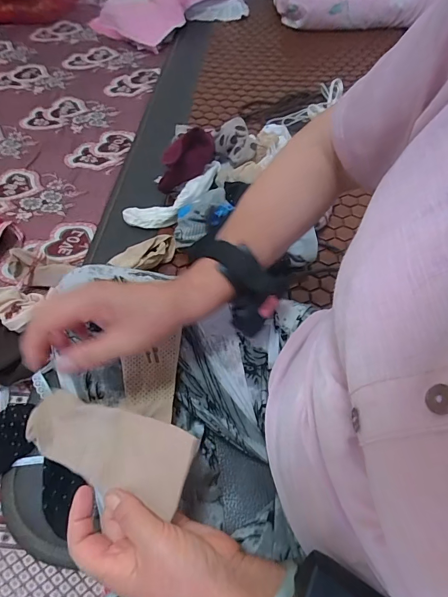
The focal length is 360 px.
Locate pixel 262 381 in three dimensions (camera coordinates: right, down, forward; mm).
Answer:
(42, 89, 375)

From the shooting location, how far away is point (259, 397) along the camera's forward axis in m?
0.373

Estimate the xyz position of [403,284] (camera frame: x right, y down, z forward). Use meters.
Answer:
(0.089, -0.006, 0.176)

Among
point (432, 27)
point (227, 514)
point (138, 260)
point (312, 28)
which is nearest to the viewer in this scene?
point (432, 27)

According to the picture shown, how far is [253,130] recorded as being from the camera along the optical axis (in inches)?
34.27

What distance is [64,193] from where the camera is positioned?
760 millimetres

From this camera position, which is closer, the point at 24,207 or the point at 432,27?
the point at 432,27

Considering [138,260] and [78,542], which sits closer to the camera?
[78,542]

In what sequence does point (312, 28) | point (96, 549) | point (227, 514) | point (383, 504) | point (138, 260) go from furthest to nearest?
point (312, 28)
point (138, 260)
point (227, 514)
point (96, 549)
point (383, 504)

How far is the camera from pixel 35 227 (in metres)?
0.696

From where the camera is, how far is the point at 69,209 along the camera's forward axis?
73.1 centimetres

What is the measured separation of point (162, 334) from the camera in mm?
312

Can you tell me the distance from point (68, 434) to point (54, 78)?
1.091 metres

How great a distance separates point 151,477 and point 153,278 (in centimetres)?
22.3

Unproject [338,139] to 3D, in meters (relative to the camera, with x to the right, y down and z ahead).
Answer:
(0.100, -0.136, 0.316)

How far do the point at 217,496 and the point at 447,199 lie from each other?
1.237ft

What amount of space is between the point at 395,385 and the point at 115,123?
37.66 inches

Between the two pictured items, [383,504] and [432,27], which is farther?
[432,27]

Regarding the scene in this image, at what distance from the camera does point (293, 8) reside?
1108 millimetres

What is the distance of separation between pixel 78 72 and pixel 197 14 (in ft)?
1.405

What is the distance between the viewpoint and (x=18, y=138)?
90.1 centimetres

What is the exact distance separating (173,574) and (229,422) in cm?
16.6

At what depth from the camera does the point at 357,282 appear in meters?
0.202
